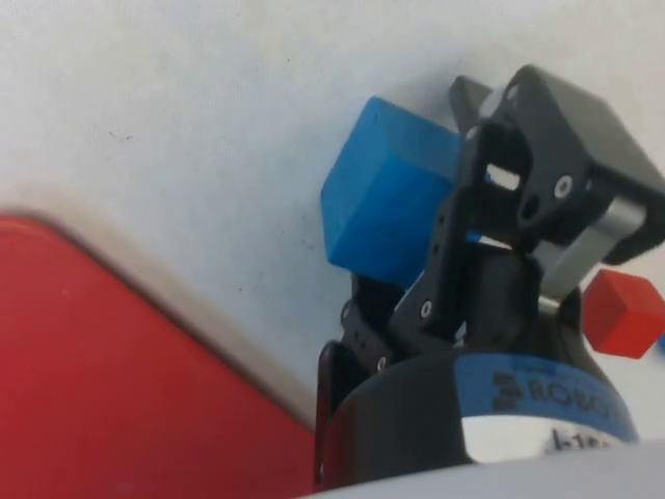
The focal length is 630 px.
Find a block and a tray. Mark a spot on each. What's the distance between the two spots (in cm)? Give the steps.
Block: at (384, 197), depth ≈ 21.3 cm
Tray: at (105, 374), depth ≈ 32.6 cm
Offset across the image ≈ 15.6 cm
Depth offset = 32.6 − 21.3 = 11.3 cm
Total distance = √(offset across the image² + depth offset²) = √(15.6² + 11.3²) = 19.3 cm
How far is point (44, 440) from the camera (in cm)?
35.4
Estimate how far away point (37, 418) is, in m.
0.343
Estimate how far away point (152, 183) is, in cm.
25.9
